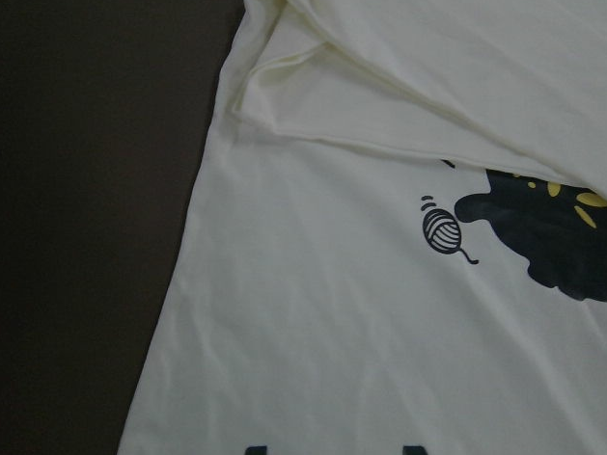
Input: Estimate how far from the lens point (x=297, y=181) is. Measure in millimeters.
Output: 280 millimeters
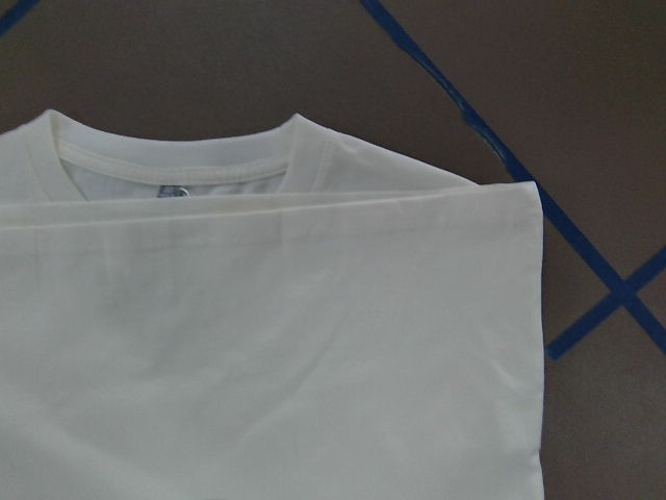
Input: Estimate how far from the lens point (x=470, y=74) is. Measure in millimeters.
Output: 310 millimeters
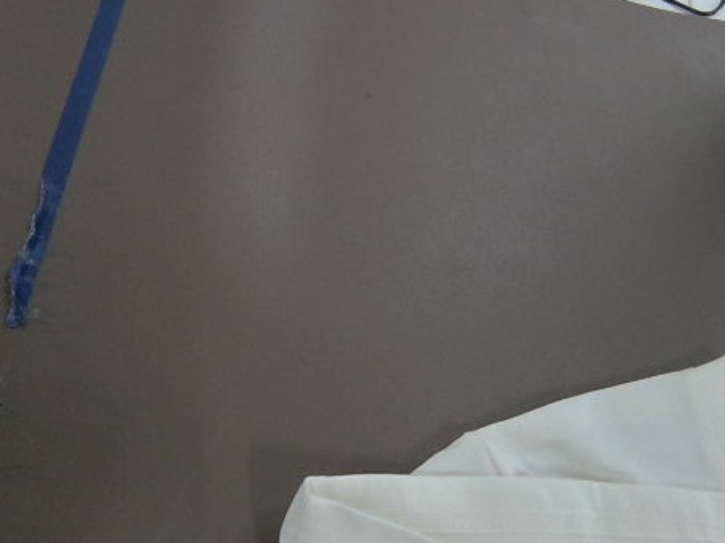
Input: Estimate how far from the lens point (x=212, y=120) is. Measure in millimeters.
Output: 317 millimeters
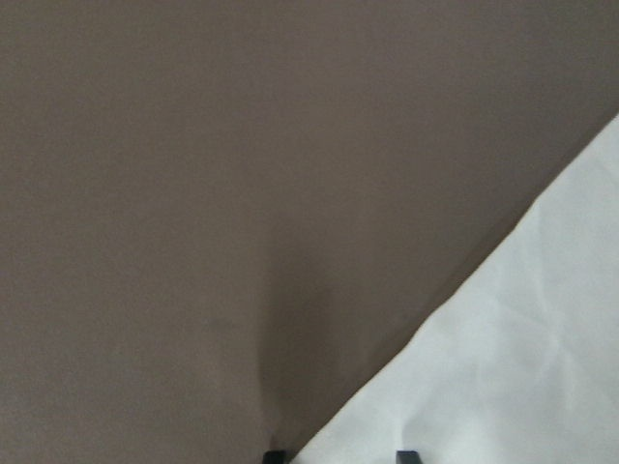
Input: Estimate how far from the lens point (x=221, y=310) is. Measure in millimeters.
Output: 148 millimeters
